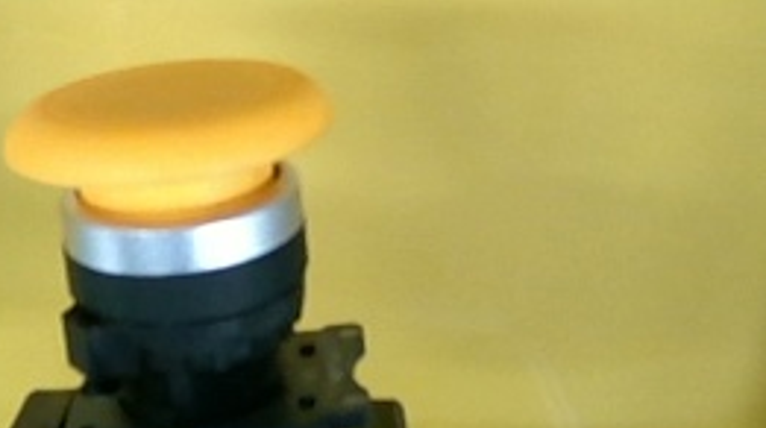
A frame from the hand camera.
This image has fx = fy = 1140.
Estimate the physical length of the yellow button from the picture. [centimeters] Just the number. 3.9
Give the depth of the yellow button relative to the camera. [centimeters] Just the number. 13.2
